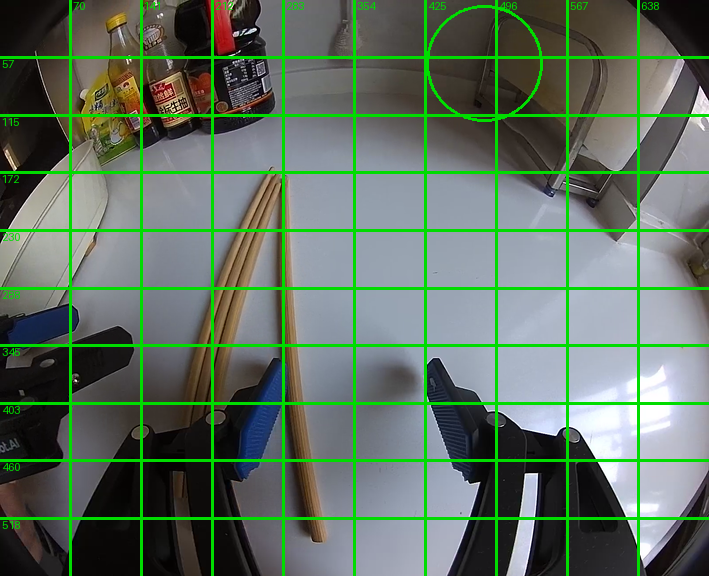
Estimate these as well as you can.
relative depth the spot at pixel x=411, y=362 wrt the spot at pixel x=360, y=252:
-3.1 cm.
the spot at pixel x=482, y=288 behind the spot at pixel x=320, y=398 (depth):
2.8 cm.
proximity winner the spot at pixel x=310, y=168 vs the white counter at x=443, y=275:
The white counter at x=443, y=275.
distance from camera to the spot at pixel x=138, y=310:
14.5 cm.
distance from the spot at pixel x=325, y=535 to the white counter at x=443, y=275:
15.4 cm.
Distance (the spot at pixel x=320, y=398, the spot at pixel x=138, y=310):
14.2 cm.
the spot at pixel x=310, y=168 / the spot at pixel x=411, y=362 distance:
17.4 cm.
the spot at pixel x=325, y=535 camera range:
9.1 cm.
